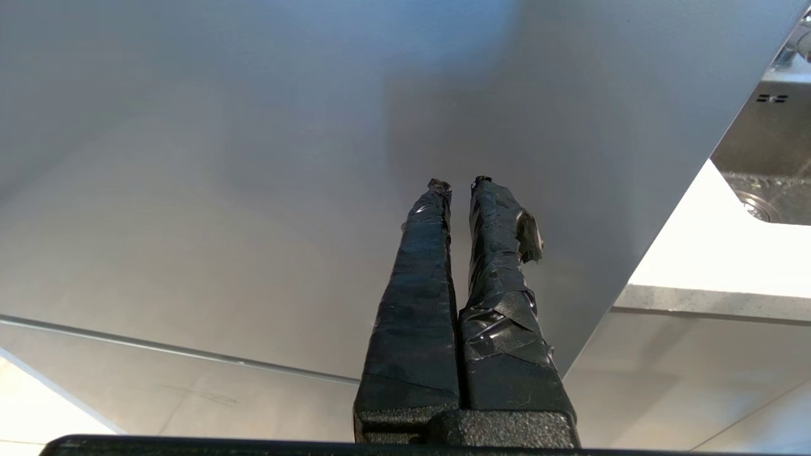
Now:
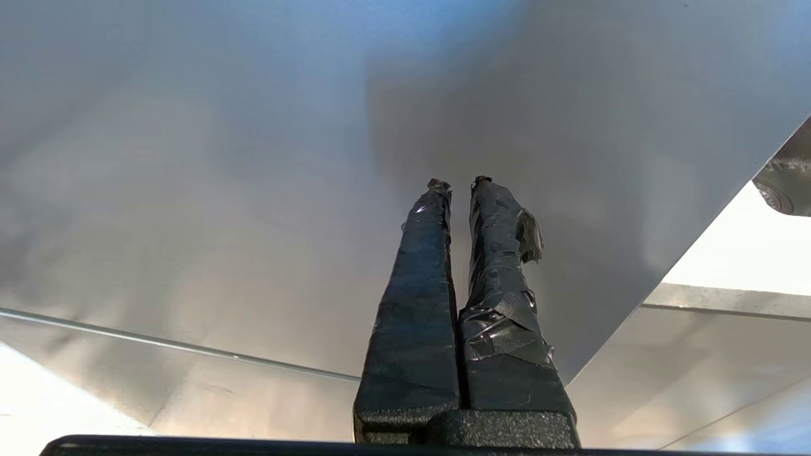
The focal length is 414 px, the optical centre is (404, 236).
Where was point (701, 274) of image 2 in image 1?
[689, 277]
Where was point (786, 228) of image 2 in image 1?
[767, 234]
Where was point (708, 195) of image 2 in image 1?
[669, 182]
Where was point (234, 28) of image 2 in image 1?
[257, 40]
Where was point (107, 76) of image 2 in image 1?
[143, 83]
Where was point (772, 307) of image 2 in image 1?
[757, 309]
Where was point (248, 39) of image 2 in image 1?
[268, 49]
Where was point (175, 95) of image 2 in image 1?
[201, 100]
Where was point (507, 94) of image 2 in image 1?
[489, 93]
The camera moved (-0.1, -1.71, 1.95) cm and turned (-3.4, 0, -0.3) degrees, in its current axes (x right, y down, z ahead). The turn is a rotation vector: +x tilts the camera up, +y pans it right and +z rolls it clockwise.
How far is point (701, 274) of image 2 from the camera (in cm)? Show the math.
In image 1: (689, 277)
Lens distortion: small
With the camera's turn undone = (689, 277) rotated by (3.4, 0, 0.3) degrees = (688, 254)
Disparity in y = 254 - 274 = -20 px
Pixels from centre = 254 - 236 = 18 px
Depth = (focal length × move down - pixels from centre × move ahead) / disparity = (414 × (-1.71) - 18 × 1.95) / (-20) = (-707.94 - 35.1) / (-20) = -743.04 / (-20) = 37.2 cm
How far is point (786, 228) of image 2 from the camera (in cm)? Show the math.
In image 1: (767, 234)
Lens distortion: small
With the camera's turn undone = (767, 234) rotated by (3.4, 0, 0.3) degrees = (768, 211)
Disparity in x = 768 - 786 = -18 px
Pixels from centre = 768 - 404 = 364 px
Depth = (focal length × move right - pixels from centre × move ahead) / disparity = (414 × (-0.1) - 364 × 1.95) / (-18) = (-41.4 - 709.8) / (-18) = -751.2 / (-18) = 41.7 cm
